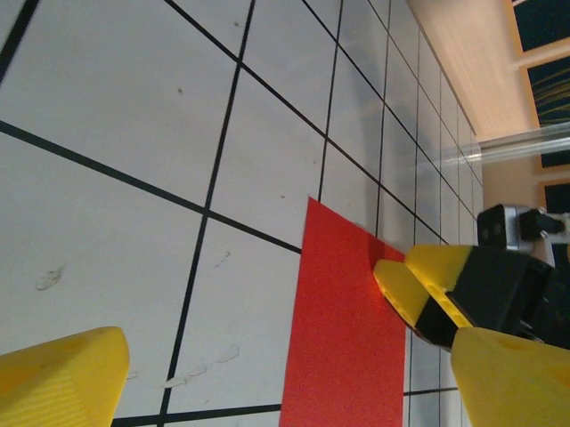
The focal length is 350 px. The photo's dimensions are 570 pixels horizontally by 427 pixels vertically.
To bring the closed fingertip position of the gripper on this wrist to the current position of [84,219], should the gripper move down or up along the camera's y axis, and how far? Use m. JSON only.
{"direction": "up", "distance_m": 0.033}

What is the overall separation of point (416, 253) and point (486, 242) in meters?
0.107

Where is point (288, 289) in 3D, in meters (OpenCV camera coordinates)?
(0.003, 0.049, 0.235)

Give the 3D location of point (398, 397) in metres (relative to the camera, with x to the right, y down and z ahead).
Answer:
(0.115, 0.181, 0.348)

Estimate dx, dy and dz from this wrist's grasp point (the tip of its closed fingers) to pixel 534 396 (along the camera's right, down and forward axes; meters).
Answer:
(0.046, 0.000, -0.028)

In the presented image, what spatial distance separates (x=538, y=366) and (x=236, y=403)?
162mm

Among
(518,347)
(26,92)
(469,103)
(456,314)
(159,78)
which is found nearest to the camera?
(518,347)

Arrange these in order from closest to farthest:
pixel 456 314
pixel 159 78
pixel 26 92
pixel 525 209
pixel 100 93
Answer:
pixel 26 92 < pixel 100 93 < pixel 159 78 < pixel 456 314 < pixel 525 209

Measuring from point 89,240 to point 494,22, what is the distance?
0.642 meters

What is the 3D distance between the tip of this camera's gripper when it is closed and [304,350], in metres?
0.160

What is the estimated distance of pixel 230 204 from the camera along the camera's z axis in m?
0.203

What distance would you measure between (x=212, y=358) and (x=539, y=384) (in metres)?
0.152

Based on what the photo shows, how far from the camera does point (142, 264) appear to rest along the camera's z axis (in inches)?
6.26

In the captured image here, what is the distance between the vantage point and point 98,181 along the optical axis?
14.7 cm

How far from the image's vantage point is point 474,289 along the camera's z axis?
212 millimetres

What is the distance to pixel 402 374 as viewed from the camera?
1.177 ft

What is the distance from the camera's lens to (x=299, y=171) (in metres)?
0.257

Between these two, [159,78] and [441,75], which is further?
[441,75]

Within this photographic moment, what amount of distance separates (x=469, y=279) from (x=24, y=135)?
9.31 inches

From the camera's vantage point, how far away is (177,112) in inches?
7.13

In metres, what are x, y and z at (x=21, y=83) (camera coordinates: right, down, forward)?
(-0.097, -0.049, 0.130)

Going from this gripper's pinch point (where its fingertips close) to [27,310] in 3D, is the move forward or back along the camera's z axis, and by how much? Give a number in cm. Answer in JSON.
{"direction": "forward", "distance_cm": 3.0}

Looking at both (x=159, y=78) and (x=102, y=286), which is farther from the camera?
(x=159, y=78)

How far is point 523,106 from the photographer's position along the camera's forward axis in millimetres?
704

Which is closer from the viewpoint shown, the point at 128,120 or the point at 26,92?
the point at 26,92

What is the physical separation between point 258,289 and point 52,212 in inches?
4.66

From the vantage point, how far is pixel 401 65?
0.444m
